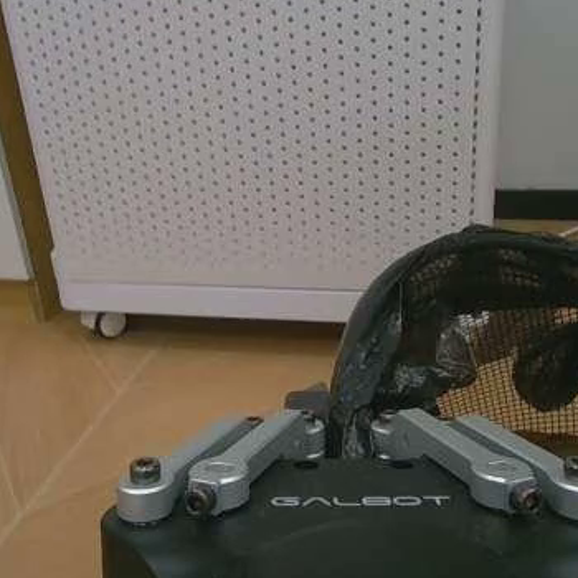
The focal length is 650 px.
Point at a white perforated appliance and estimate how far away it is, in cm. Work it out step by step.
Position in the image: (258, 30)
Endpoints: (20, 84), (496, 84)
Size in pixels = 496 - 20 = 476 px
True size ≈ 54.1 cm
Depth = focal length · true size / size in pixels = 650 · 54.1 / 476 = 73.9 cm
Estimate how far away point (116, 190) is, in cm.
79.9
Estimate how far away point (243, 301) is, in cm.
82.6
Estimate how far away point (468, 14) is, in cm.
63.8
